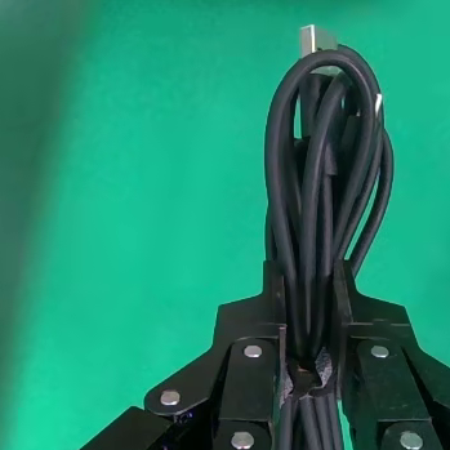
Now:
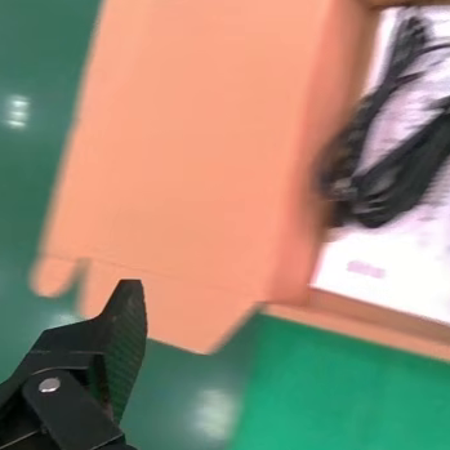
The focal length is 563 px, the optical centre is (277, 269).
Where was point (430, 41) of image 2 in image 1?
out of view
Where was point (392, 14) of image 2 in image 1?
out of view
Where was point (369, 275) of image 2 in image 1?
out of view
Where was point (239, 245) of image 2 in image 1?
out of view
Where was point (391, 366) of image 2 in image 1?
out of view
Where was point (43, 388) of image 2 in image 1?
on the gripper
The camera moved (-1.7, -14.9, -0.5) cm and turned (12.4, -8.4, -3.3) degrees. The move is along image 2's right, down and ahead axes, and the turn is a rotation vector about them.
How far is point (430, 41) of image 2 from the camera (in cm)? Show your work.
Match in image 1: out of view, so can't triangulate
Depth ≈ 36.4 cm
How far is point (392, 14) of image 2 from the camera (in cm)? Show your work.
Match in image 1: out of view, so can't triangulate
Depth ≈ 38.1 cm
